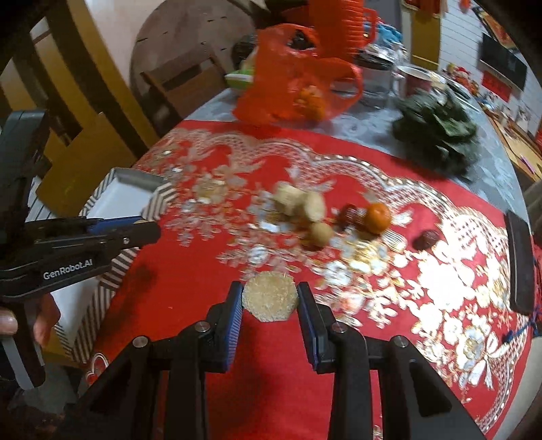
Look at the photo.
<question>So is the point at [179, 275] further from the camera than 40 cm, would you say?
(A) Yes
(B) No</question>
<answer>(B)</answer>
